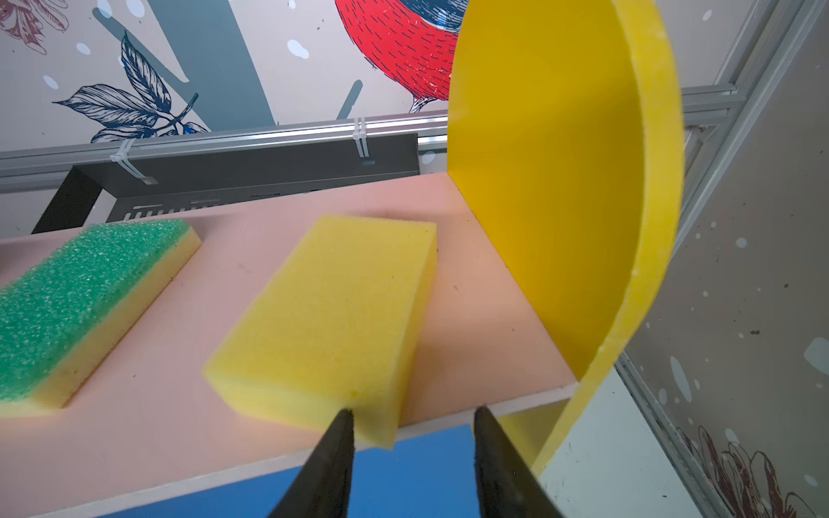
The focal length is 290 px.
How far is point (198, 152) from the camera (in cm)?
33.5
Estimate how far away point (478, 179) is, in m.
0.20
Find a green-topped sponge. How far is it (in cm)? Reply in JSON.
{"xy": [73, 304], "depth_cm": 14.3}
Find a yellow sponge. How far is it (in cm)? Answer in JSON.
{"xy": [315, 353], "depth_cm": 10.8}
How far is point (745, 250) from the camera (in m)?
0.37
